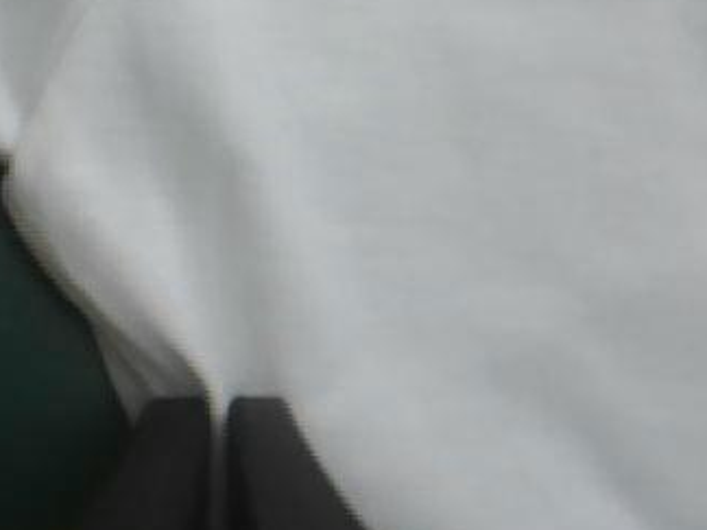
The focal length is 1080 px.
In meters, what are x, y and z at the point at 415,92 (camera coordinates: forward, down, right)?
(0.140, -0.022, 0.008)

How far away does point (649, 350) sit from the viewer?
0.483 ft

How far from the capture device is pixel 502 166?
143 mm

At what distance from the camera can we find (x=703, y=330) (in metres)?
0.150

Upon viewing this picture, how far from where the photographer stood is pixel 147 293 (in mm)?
120

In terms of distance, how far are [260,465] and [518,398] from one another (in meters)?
0.049

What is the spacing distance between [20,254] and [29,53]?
23mm

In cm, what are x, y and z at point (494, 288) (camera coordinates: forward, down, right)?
(14.1, 0.3, 1.8)

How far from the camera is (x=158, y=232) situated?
0.122m

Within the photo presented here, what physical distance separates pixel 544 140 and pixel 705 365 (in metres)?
0.036

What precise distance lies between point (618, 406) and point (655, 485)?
1.1 cm

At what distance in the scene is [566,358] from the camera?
14.2 cm

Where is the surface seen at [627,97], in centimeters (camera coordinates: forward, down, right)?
(14.9, -2.3, 3.6)

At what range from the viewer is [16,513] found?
11.9 centimetres

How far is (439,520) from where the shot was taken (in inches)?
5.19

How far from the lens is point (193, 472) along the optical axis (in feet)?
0.324
